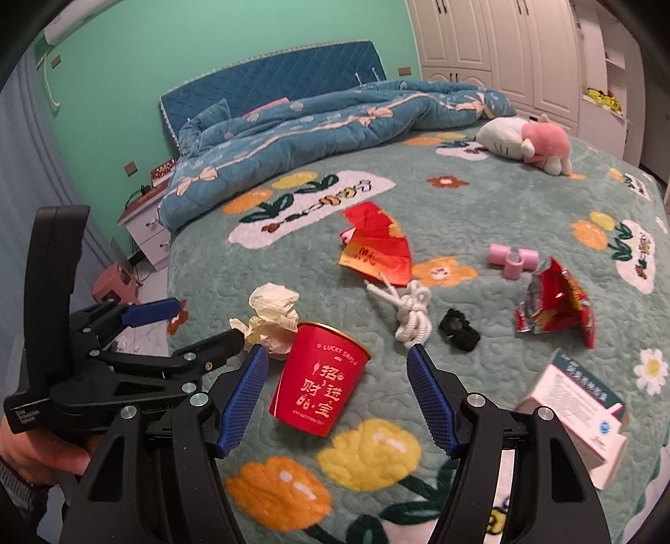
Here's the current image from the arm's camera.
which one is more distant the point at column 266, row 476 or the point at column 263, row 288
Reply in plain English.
Depth comparison of the point at column 266, row 476 and the point at column 263, row 288: the farther is the point at column 263, row 288.
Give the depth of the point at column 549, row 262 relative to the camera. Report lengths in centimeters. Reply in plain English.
The point at column 549, row 262 is at a depth of 18.5 cm.
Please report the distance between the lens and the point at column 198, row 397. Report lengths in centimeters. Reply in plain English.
The point at column 198, row 397 sits 7.0 cm from the camera.
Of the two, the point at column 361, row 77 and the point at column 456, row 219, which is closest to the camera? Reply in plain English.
Weighing the point at column 361, row 77 against the point at column 456, row 219 for camera distance, the nearer is the point at column 456, row 219.
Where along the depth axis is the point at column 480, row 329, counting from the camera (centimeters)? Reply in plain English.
The point at column 480, row 329 lies at roughly 24.0 cm from the camera.
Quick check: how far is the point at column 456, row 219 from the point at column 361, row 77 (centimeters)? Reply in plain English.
The distance of the point at column 456, row 219 from the point at column 361, row 77 is about 205.9 cm.
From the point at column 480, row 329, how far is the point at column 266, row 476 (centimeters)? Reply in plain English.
Measured point to point, the point at column 480, row 329 and the point at column 266, row 476 are 25.6 cm apart.
